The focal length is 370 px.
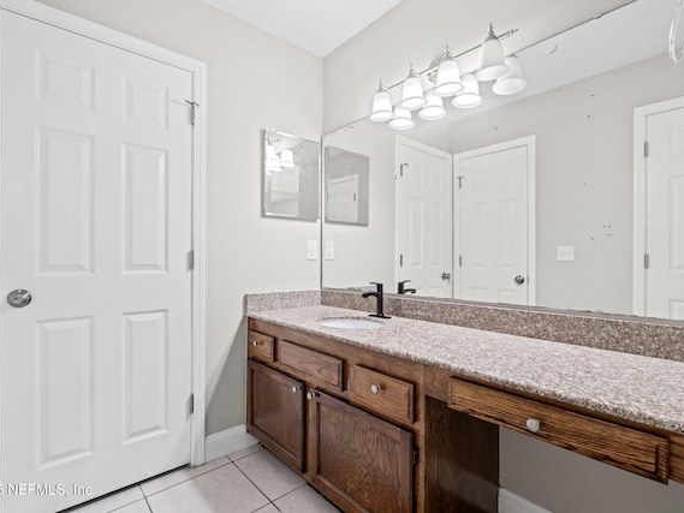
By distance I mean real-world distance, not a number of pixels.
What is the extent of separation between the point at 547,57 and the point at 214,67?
1.62m

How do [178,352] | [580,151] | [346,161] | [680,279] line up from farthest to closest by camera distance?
[346,161] > [178,352] > [580,151] > [680,279]

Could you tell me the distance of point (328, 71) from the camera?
96.6 inches

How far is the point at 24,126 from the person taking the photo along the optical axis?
1472 mm

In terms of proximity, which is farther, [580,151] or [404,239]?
[404,239]

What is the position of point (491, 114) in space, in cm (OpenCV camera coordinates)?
(65, -62, 162)

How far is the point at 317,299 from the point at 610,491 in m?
1.67

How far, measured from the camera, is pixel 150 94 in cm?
178

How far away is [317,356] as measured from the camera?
1574 mm

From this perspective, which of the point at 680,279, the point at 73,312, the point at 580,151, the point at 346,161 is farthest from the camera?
the point at 346,161

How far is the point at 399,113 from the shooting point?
2018 millimetres

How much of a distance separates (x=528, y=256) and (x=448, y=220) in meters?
0.41

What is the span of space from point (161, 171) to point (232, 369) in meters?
1.13

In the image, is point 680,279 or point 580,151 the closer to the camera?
point 680,279

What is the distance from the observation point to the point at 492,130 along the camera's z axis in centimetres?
162

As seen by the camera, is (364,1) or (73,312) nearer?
(73,312)

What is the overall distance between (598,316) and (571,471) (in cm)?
57

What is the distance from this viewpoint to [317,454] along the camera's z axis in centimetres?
159

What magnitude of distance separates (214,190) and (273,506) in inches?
61.0

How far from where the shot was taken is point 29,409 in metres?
1.49

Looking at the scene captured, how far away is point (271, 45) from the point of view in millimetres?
2231

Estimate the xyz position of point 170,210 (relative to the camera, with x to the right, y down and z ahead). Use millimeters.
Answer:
(-855, -226, 1842)

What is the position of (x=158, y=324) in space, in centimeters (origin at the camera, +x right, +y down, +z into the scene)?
(-90, 34, 182)
